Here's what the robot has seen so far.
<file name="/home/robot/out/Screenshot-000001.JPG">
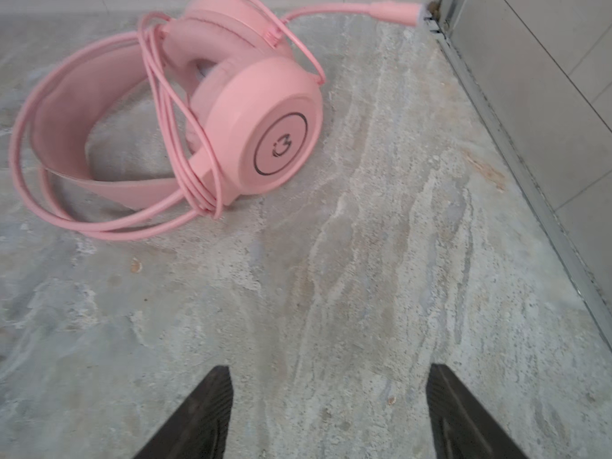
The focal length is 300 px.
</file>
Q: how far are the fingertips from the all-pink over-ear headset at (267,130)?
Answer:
Around 15.0 cm.
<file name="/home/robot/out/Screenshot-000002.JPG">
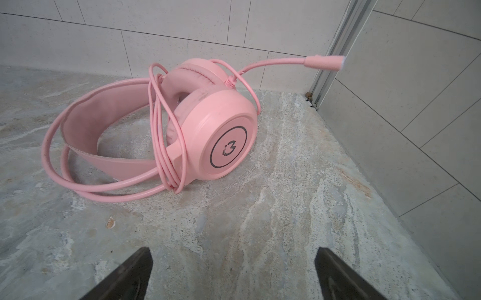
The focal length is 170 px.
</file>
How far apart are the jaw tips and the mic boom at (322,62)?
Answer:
Around 14.9 cm.
